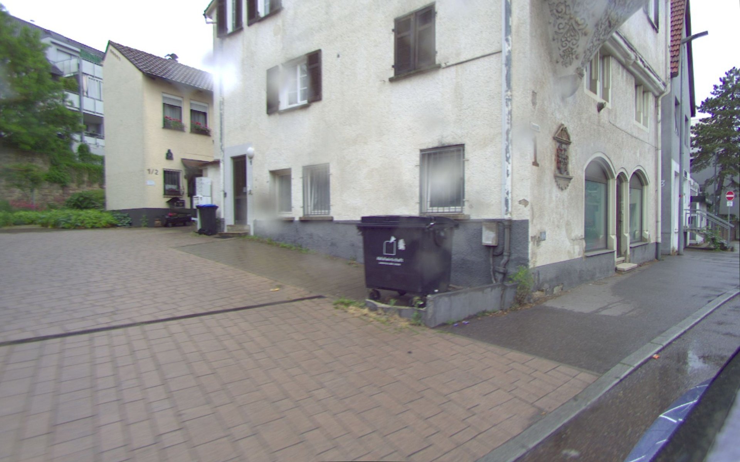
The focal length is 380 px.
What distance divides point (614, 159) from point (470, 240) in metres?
5.26

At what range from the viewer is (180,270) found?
7.23 m

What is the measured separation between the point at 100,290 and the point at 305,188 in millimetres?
5144

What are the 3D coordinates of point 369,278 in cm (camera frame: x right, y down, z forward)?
(7, 76, 576)

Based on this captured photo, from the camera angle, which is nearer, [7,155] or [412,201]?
[412,201]

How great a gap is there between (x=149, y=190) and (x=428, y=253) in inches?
581

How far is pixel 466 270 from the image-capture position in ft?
23.4

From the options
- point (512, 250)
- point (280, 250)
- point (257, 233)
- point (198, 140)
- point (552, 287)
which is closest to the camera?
point (512, 250)

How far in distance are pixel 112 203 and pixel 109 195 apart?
21.3 inches

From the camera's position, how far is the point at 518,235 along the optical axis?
21.4 feet

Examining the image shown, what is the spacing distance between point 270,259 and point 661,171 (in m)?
13.0

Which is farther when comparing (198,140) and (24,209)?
(24,209)

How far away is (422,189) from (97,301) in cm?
572

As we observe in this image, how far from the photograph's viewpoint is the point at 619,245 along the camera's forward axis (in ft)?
34.4

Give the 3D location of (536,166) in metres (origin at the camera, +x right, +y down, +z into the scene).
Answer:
(2.91, -0.98, 6.51)

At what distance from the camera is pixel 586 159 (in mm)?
8193

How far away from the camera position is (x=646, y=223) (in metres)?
12.3

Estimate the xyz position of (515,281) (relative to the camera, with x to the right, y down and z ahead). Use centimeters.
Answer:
(232, 81, 589)

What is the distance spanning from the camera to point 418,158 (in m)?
7.74

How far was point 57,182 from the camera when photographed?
25.4m

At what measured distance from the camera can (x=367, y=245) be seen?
5.78 m

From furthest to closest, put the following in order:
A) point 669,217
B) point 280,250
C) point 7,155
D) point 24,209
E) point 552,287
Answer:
point 7,155 → point 24,209 → point 669,217 → point 280,250 → point 552,287

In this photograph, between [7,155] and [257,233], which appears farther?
[7,155]
